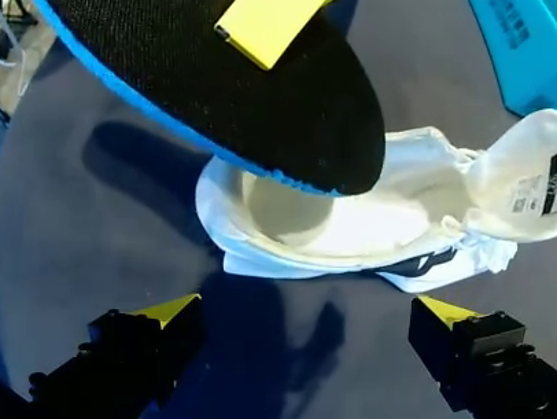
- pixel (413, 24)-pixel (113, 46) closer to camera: Pixel (113, 46).
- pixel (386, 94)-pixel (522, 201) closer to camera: Pixel (522, 201).
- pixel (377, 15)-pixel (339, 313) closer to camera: Pixel (339, 313).
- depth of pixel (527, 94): 253 mm.
